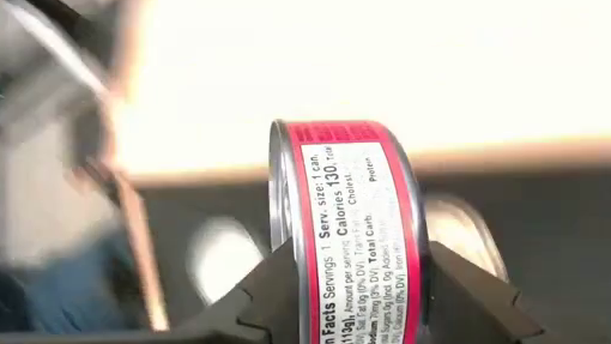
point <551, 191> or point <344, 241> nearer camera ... Point <344, 241>.
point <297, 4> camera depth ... 12.6 in.
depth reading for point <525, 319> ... 2.4 in.
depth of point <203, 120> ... 12.9 in.
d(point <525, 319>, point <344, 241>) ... 1.5 in.
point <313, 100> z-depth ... 11.2 in.
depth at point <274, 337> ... 2.4 in.
